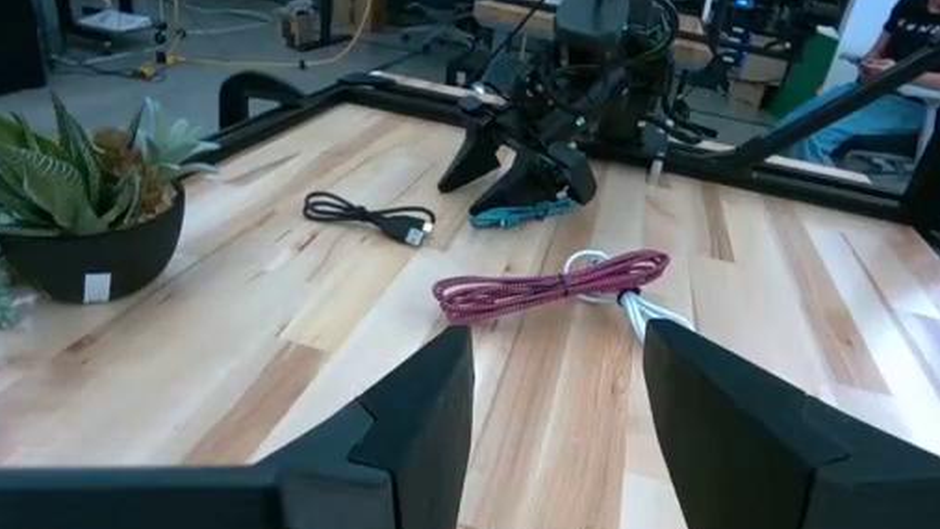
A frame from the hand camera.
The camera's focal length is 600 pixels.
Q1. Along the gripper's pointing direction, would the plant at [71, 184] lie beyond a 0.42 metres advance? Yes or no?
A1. no

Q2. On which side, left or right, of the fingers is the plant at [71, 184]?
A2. left

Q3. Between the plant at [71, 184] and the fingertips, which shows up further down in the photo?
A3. the fingertips

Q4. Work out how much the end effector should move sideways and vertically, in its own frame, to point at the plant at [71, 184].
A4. 0.233 metres left, 0.021 metres down

